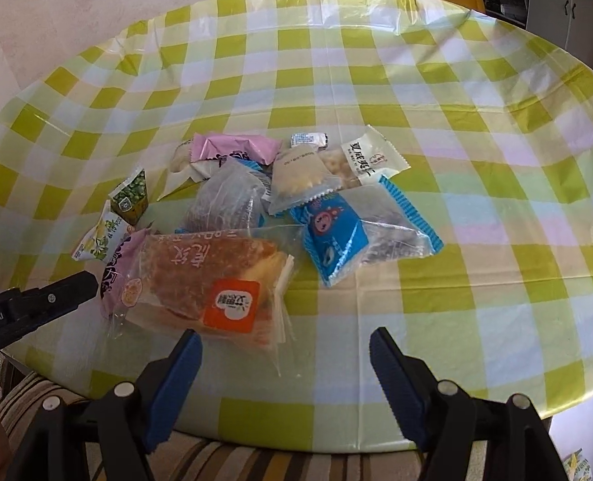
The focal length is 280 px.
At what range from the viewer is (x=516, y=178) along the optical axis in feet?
0.762

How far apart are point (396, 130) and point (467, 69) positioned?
0.721ft

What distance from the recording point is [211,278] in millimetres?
140

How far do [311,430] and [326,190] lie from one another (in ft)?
0.494

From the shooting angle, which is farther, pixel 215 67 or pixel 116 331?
pixel 215 67

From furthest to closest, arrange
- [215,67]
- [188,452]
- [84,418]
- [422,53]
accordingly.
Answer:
[215,67] → [422,53] → [188,452] → [84,418]

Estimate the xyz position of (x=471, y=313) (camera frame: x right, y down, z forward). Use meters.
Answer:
(0.121, 0.048, 0.160)

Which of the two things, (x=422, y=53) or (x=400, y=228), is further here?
(x=422, y=53)

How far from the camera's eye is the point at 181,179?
0.247 meters

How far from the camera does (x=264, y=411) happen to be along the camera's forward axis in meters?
0.139

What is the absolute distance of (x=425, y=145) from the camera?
26.9 centimetres

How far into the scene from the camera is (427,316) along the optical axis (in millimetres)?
164

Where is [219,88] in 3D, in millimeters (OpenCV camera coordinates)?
(-121, -248, 390)

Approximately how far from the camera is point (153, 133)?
1.135 feet

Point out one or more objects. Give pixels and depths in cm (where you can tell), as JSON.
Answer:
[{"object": "checked tablecloth", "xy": [491, 190], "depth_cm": 22.5}, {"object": "clear snack wrappers", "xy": [215, 276]}]

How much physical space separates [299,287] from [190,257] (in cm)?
7.5

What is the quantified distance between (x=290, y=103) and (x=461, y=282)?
0.300 m

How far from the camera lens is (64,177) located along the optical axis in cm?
30.1
